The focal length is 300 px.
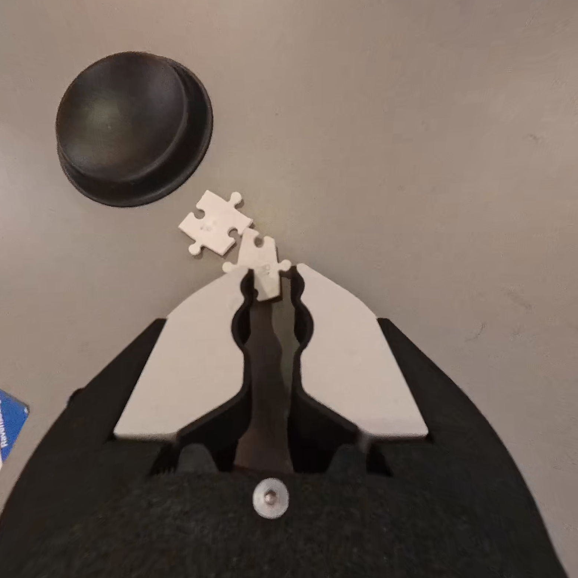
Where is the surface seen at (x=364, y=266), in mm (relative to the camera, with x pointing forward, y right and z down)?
(144, 35, -10)

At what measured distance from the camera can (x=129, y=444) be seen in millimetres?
59

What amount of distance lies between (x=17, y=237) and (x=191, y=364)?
15.9 centimetres

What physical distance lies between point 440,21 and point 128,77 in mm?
165

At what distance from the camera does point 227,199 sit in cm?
15.5

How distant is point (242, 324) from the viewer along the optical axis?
0.323 feet

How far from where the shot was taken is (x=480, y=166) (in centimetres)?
14.8

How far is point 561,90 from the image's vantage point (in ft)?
0.493

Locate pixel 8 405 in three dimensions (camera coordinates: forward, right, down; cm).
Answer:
(14.5, -14.4, 6.0)

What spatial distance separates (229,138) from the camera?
15.9cm

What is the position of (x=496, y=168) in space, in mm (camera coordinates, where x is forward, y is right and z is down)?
(147, 97, -57)

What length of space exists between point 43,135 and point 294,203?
0.154 meters

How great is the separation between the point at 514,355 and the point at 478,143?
10.0cm

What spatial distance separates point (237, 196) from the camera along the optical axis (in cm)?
15.0

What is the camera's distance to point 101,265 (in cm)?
15.4

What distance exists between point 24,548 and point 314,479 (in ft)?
0.154

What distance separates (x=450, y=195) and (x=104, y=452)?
0.535 feet

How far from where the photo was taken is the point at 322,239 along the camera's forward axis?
0.148 meters
